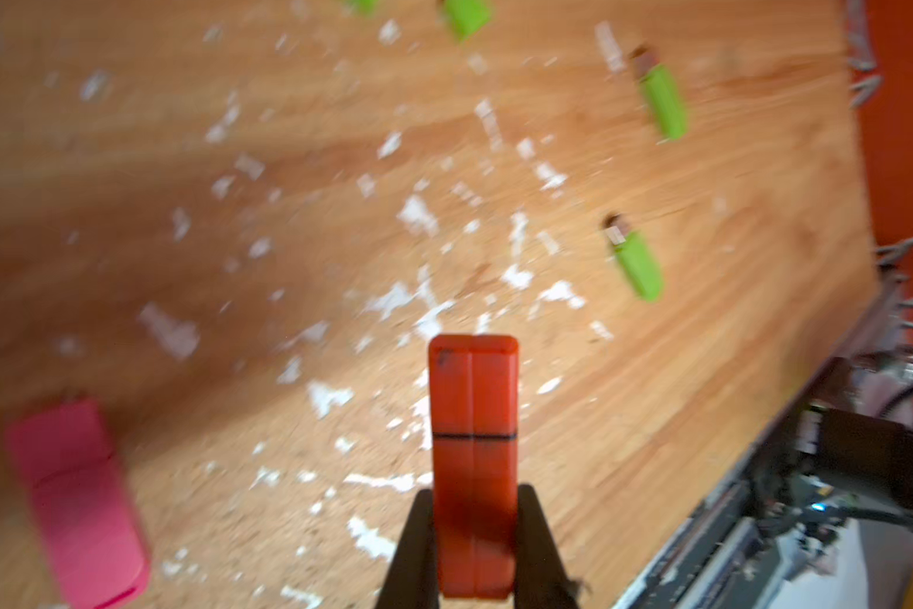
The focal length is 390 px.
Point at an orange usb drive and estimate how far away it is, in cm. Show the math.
Position in the image: (474, 363)
Opposite edges: (471, 597), (473, 335)
Span in pixels = sqrt((473 - 471)^2 + (597 - 335)^2) = 262 px
Real span: about 5.3 cm
Depth = focal length * real span / span in pixels = 390 * 5.3 / 262 = 7.9 cm
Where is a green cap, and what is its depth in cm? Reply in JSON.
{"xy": [467, 4], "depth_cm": 18.0}
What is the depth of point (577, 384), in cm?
22.3
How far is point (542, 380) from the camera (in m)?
0.210
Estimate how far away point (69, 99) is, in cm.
11.8
